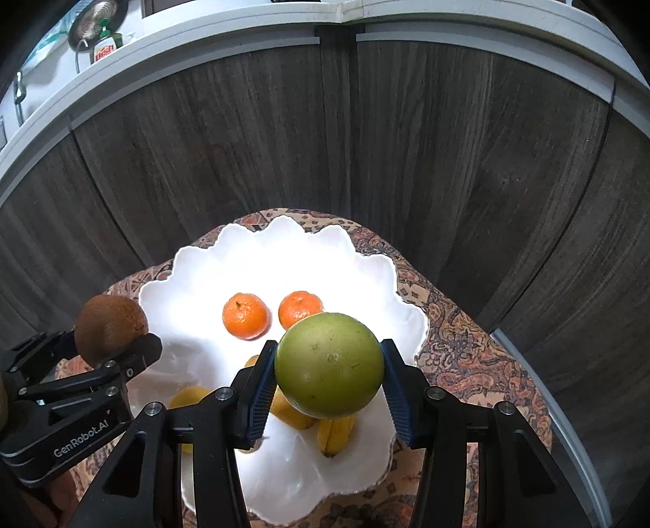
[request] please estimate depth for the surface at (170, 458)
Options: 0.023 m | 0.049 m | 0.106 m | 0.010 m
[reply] 0.049 m
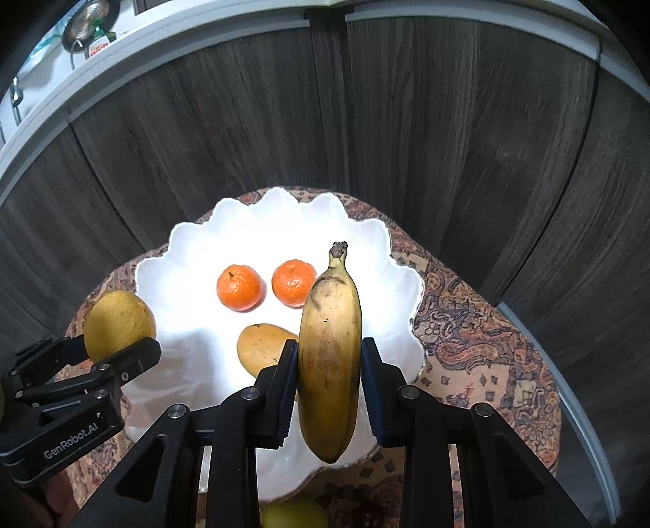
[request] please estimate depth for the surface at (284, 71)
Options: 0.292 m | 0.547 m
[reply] 0.292 m
